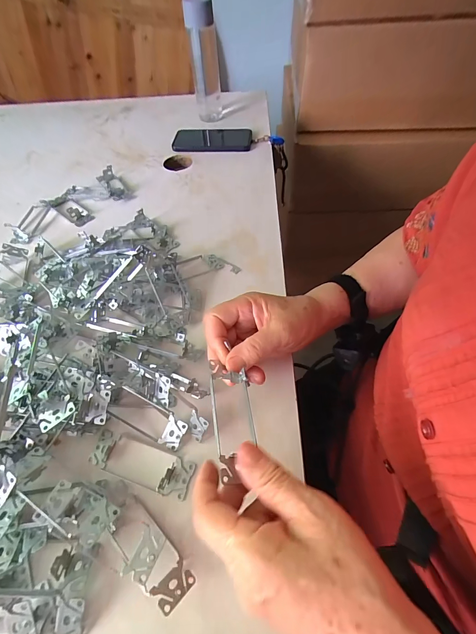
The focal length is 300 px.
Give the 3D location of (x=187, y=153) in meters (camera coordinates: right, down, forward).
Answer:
(-0.106, -0.339, 0.629)

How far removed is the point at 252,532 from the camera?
17.8 cm

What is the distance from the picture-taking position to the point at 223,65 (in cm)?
79.1

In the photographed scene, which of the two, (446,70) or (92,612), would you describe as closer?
(92,612)

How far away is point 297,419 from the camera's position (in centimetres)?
32.0

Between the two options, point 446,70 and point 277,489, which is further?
point 446,70

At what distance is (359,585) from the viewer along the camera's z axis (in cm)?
15.6

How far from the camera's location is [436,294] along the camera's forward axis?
0.678ft

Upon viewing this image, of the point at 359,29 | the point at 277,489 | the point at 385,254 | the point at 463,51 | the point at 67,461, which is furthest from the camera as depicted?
the point at 463,51

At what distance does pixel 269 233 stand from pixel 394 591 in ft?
1.40

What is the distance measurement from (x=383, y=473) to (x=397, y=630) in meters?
0.17

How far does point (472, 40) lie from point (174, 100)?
642 millimetres

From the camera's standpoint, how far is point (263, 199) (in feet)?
1.76

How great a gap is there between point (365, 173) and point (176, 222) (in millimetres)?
573

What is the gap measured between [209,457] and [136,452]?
75mm

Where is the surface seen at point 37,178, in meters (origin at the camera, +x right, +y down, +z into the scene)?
(-0.402, -0.278, 0.607)

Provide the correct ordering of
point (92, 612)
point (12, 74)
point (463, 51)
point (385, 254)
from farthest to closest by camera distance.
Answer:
point (12, 74) > point (463, 51) > point (385, 254) > point (92, 612)

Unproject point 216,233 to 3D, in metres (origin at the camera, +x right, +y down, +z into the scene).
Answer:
(-0.035, -0.136, 0.489)

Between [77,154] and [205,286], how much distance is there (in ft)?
1.57

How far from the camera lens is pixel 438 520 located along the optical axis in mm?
241

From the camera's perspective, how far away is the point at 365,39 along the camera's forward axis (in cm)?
58.8

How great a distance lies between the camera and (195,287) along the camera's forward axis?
16.25 inches
